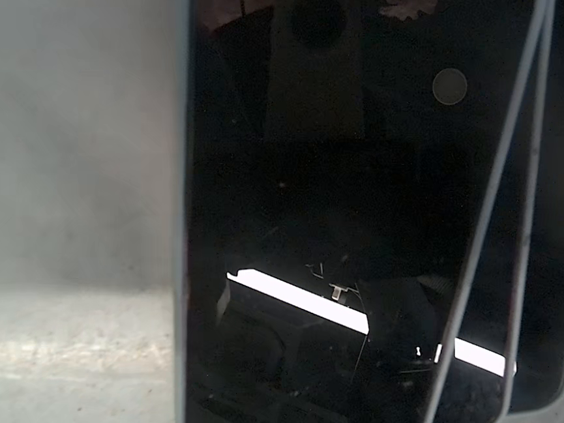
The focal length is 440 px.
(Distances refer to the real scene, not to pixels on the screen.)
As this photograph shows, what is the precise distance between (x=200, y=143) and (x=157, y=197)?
0.98 inches

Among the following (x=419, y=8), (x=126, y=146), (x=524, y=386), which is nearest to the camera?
(x=419, y=8)

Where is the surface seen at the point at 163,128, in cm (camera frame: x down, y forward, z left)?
(-1.9, 11.6, 2.8)

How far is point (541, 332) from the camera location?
140 millimetres

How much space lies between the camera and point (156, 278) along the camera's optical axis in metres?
0.127

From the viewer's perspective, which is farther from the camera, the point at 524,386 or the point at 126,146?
the point at 524,386

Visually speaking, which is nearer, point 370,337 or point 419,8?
point 419,8

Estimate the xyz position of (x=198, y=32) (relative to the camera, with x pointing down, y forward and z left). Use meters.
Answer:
(-0.034, 0.097, 0.016)

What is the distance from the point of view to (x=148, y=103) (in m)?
0.113

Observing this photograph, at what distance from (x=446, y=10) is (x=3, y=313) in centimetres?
12.5

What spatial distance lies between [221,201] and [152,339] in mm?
50

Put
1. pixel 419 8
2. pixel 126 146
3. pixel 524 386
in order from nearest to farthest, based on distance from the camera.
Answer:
pixel 419 8 → pixel 126 146 → pixel 524 386

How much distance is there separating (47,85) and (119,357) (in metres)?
0.069

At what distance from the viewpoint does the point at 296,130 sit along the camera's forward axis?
0.335ft

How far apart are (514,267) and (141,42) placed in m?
0.111

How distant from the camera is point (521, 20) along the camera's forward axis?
92 millimetres

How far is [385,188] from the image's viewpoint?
0.346ft

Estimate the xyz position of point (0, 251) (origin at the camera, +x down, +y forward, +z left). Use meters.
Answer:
(0.009, 0.115, 0.065)

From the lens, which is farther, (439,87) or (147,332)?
(147,332)

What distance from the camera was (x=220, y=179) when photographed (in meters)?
0.105

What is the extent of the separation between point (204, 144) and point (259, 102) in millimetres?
15

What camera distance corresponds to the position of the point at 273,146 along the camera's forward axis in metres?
0.103

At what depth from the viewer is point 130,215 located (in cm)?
12.0
